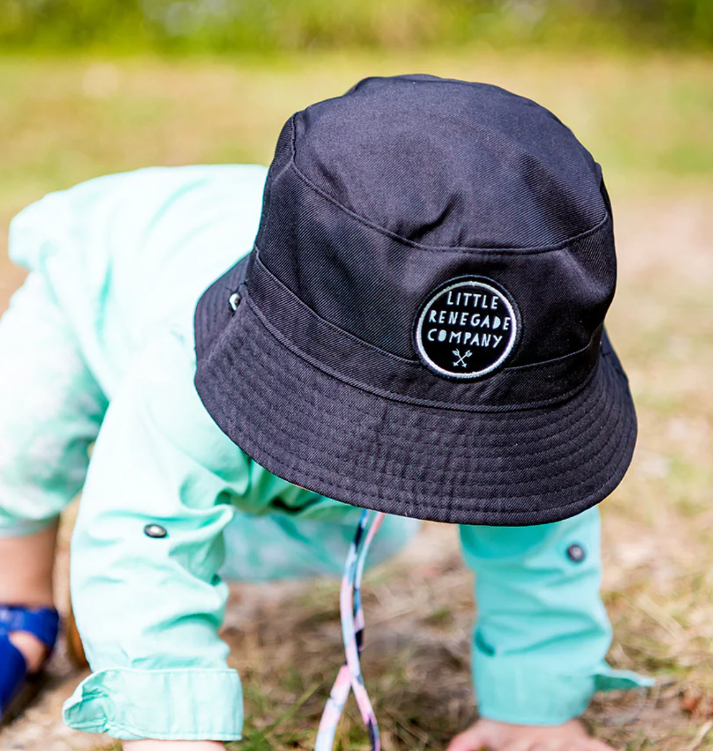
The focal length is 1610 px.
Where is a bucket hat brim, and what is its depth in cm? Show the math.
Pixel: (408, 436)
Edges: (198, 382), (622, 477)
Apparent span = √((622 − 198)² + (477 − 382)²) = 435 px
Actual span ≈ 22.4 cm
Depth = focal length × actual span ÷ apparent span = 1610 × 22.4 ÷ 435 = 82.9 cm
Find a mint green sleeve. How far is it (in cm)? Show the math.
Pixel: (154, 575)
Edges: (154, 736), (163, 334)
Apparent span = √((163 − 154)² + (736 − 334)²) = 402 px
Actual span ≈ 22.8 cm
Depth = focal length × actual span ÷ apparent span = 1610 × 22.8 ÷ 402 = 91.3 cm
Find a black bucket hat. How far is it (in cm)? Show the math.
Pixel: (426, 309)
Edges: (372, 78), (474, 523)
Apparent span = √((474 − 372)² + (523 − 78)²) = 457 px
Actual span ≈ 23.2 cm
Depth = focal length × actual span ÷ apparent span = 1610 × 23.2 ÷ 457 = 81.7 cm
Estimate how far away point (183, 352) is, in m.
0.937
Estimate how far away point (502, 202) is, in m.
0.801
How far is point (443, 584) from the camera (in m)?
1.337
